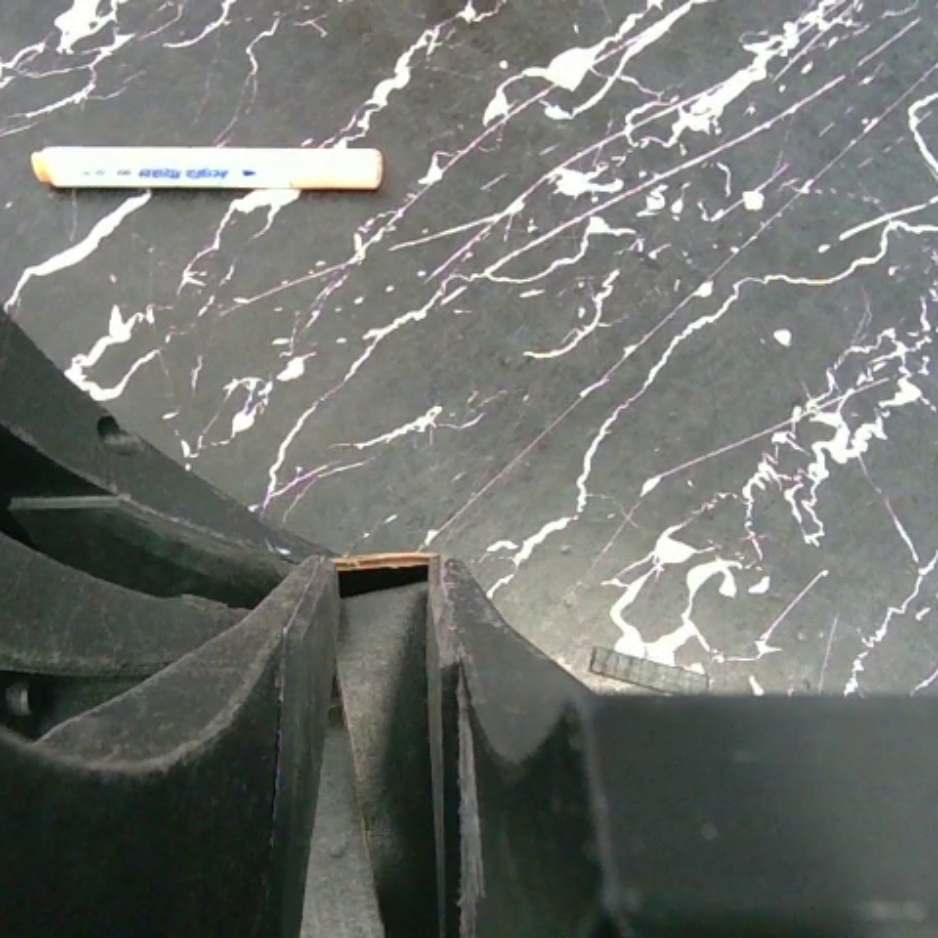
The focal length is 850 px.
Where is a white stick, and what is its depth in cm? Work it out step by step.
Pixel: (104, 167)
Edge pixels: (34, 165), (381, 169)
Size in the image = √((381 − 34)² + (169 − 165)²) = 347 px
True size ≈ 12.3 cm
Depth = focal length × true size ÷ size in the image = 850 × 12.3 ÷ 347 = 30.1 cm
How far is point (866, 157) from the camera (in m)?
0.27
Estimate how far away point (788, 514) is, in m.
0.23
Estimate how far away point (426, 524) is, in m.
0.24
